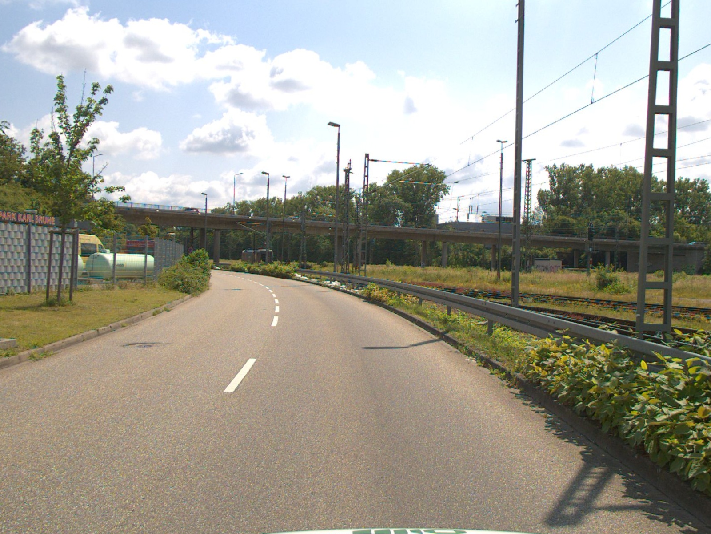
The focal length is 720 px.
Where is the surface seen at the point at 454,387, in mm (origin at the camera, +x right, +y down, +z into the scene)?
(1226, 1423, 8872)

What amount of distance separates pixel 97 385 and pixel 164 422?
2393 mm

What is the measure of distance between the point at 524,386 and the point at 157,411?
436cm

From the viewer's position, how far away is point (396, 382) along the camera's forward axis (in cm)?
924

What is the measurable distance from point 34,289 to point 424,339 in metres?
14.3

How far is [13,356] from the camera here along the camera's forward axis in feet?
35.5

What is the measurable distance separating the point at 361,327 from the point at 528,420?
9691mm

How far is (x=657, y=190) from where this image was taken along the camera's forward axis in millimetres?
8525

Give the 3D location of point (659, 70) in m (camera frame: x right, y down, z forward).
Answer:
(3.61, -2.22, 8.44)

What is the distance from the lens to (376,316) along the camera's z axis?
19.8 meters

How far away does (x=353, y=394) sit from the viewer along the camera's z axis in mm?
8515

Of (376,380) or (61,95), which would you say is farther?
(61,95)

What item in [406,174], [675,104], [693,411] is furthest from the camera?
[406,174]

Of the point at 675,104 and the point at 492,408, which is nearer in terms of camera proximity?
the point at 492,408

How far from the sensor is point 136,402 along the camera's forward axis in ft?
26.0

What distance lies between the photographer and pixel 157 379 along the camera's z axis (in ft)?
31.0

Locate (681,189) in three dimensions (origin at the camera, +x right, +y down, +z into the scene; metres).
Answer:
(3.54, -0.80, 7.70)

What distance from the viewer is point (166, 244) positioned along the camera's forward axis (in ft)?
123

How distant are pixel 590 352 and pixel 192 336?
9458mm

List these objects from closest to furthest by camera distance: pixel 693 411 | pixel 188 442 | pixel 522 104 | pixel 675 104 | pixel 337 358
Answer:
pixel 693 411 < pixel 188 442 < pixel 675 104 < pixel 337 358 < pixel 522 104

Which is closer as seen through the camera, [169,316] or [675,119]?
[675,119]

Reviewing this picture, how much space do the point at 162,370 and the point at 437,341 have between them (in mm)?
5748

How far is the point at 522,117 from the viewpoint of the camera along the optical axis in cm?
1877
